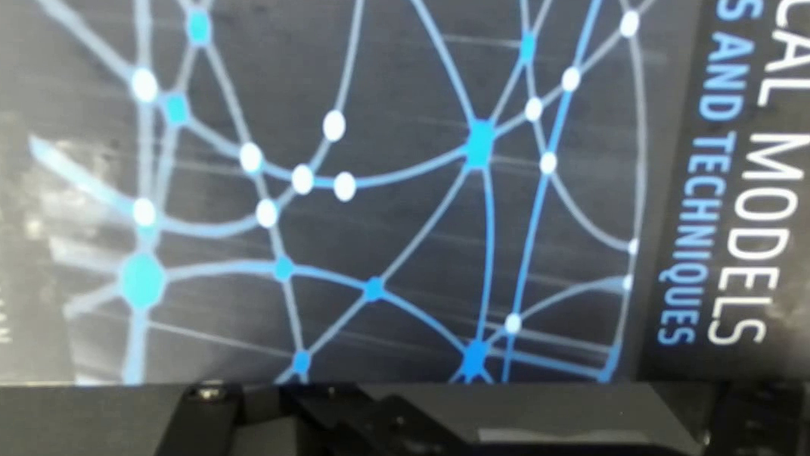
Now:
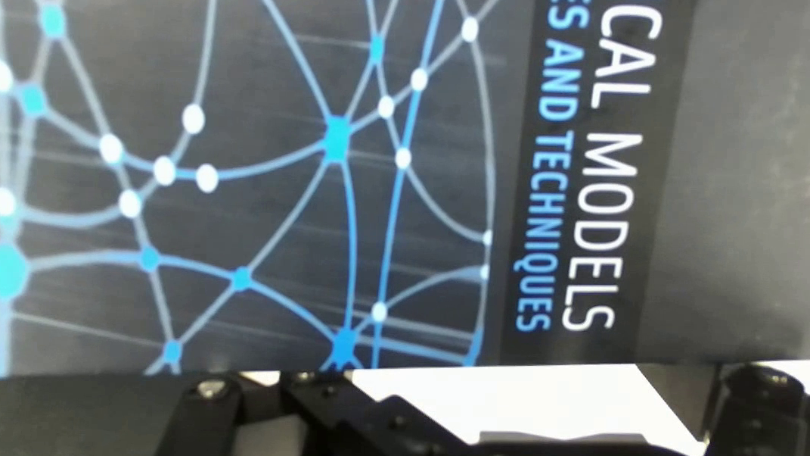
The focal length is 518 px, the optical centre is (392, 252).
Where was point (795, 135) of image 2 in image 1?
out of view
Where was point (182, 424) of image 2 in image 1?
on the gripper
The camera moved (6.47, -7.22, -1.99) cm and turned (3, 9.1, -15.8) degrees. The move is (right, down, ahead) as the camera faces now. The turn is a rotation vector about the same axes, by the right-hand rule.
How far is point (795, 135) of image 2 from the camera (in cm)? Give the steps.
Same point in image 1: out of view, so can't triangulate
Depth by eye: about 9.7 cm
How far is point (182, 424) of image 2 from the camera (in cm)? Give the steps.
Same point in image 1: it moves with the camera, so can't triangulate
Depth by eye: about 9.7 cm
